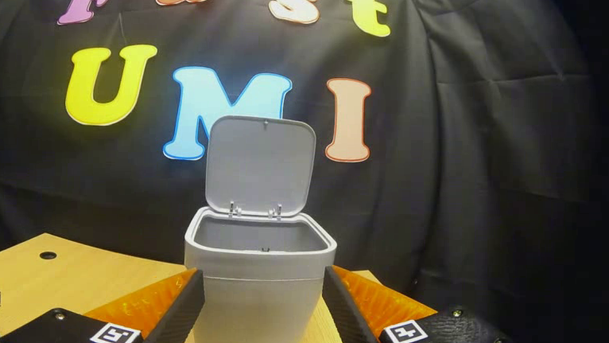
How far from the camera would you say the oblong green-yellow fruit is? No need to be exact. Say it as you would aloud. not in frame
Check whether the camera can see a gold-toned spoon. no
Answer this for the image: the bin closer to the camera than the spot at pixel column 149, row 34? yes
